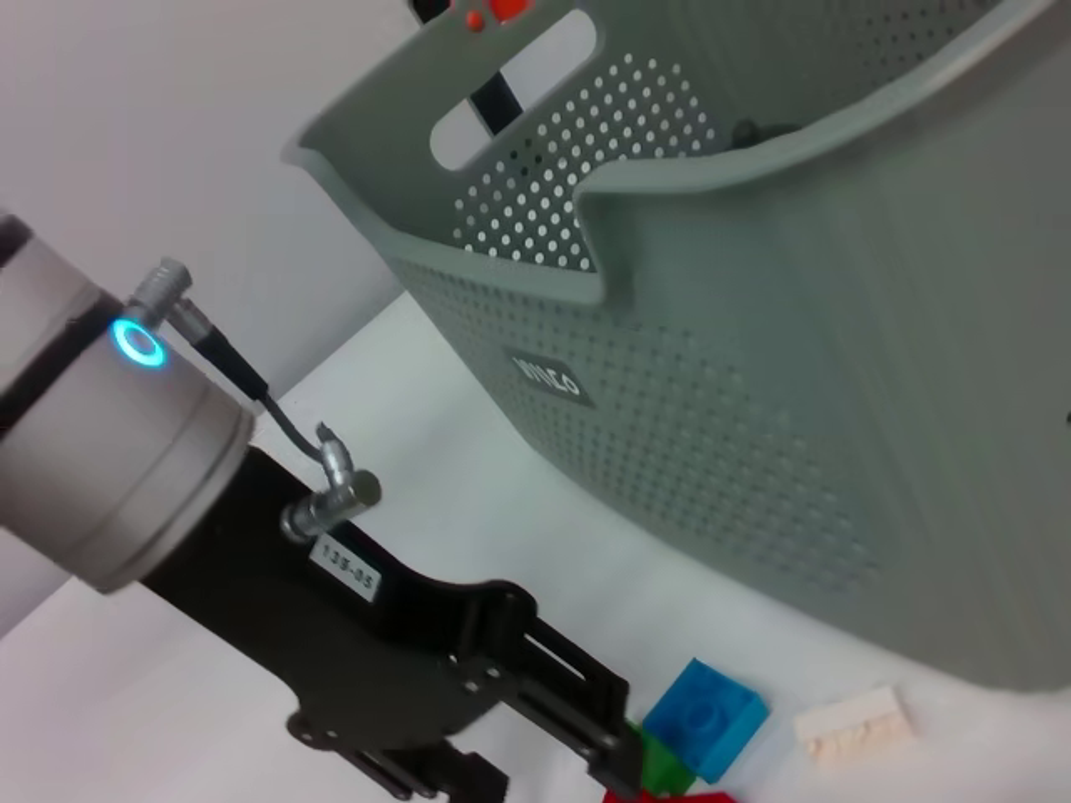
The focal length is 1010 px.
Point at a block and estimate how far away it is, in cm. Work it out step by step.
Location: (703, 718)
Edge pixels: (669, 688), (742, 747)
Size in pixels = √((742 - 669)² + (747 - 688)²) = 94 px
Physical size ≈ 3.2 cm
Depth = focal length × physical size / size in pixels = 1010 × 3.2 / 94 = 34.4 cm
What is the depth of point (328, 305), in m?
0.783
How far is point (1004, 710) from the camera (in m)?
0.292
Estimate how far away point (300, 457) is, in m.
0.668
